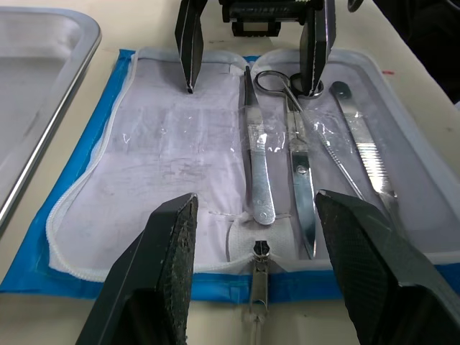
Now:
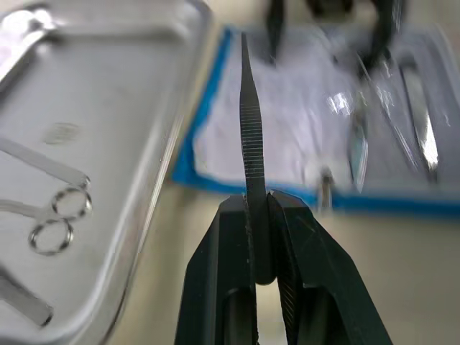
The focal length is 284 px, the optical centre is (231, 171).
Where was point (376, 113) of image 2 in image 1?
[316, 149]
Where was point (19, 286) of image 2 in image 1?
out of view
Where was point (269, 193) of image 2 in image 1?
on the gripper
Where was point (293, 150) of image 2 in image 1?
[213, 207]
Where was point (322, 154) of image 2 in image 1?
[253, 210]
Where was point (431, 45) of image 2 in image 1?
[360, 72]
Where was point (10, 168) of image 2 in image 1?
out of view
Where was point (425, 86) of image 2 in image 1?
[364, 115]
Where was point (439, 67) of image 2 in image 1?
[373, 94]
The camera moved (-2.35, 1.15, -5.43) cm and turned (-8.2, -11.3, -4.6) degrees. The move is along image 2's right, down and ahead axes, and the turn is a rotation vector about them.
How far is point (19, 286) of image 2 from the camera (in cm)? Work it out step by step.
Same point in image 1: out of view, so can't triangulate
Depth ≈ 16.0 cm
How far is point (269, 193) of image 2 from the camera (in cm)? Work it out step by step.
Same point in image 1: it moves with the camera, so can't triangulate
Depth ≈ 9.0 cm
